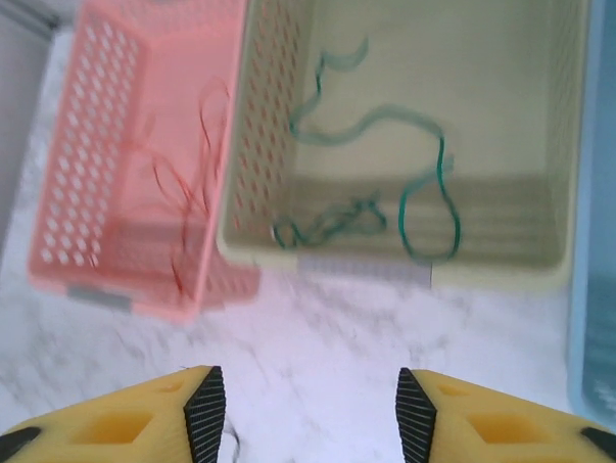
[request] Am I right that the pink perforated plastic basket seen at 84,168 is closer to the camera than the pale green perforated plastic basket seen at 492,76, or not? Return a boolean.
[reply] false
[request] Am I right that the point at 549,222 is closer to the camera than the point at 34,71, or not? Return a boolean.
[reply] true
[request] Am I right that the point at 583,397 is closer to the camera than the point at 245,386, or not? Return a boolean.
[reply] true
